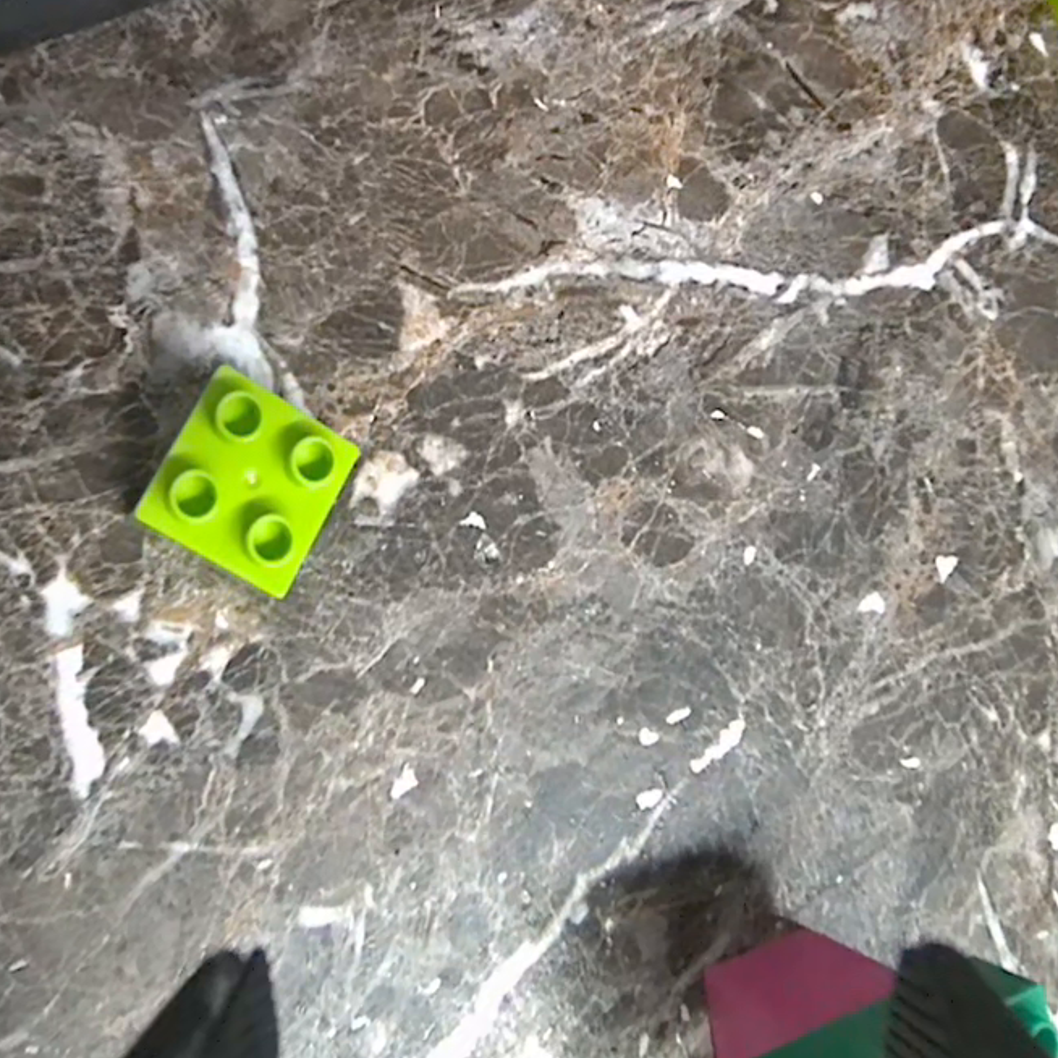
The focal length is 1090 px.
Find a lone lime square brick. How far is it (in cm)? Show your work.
Pixel: (249, 484)
Edges: (174, 439), (325, 525)
Size in pixels = sqrt((325 - 174)^2 + (525 - 439)^2) = 174 px
Actual size: about 3.2 cm
Depth = focal length * actual size / size in pixels = 1090 * 3.2 / 174 = 20.0 cm
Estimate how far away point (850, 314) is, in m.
0.301
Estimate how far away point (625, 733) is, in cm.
25.5
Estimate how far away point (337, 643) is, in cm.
23.0
